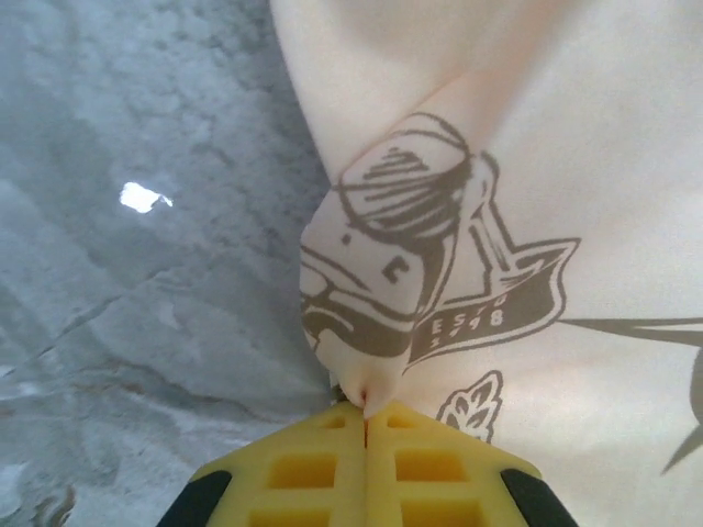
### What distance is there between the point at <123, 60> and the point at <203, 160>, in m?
0.018

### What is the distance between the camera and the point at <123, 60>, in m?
0.063

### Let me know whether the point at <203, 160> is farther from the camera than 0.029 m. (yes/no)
yes

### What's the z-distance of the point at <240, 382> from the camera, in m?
0.091

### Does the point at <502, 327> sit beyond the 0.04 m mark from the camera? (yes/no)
yes

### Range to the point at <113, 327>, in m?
0.082

